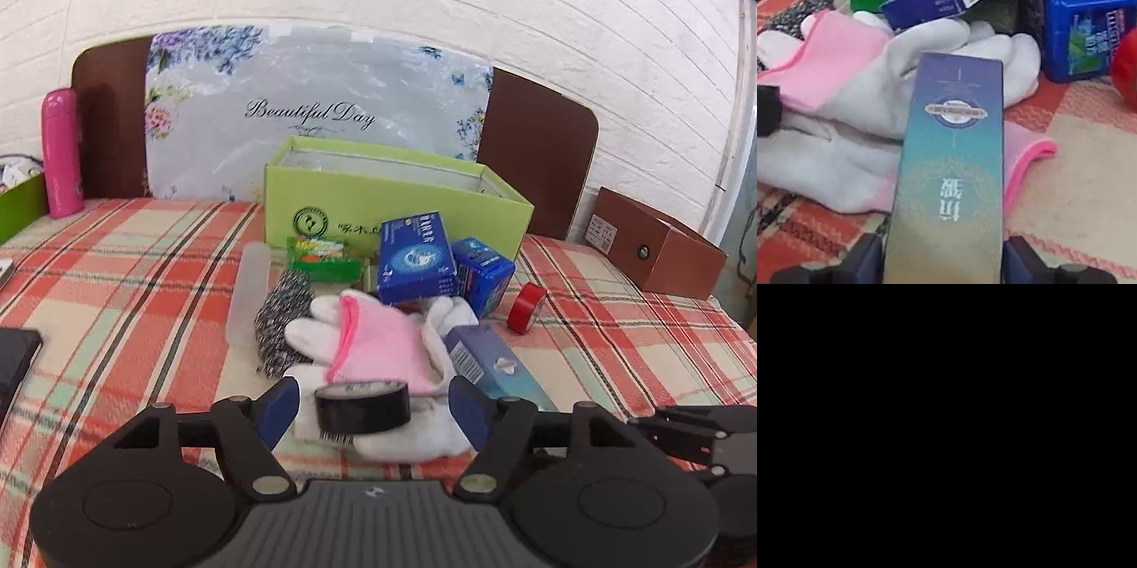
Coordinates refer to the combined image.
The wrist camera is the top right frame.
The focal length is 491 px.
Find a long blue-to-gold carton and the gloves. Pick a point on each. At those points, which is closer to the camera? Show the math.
Long blue-to-gold carton: pixel (951, 162), depth ~ 14.9 cm
Gloves: pixel (875, 70), depth ~ 21.4 cm
Compare the depths: 14.9 < 21.4
Answer: long blue-to-gold carton
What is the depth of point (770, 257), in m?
0.186
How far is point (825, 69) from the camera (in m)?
0.230
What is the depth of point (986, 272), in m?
0.124
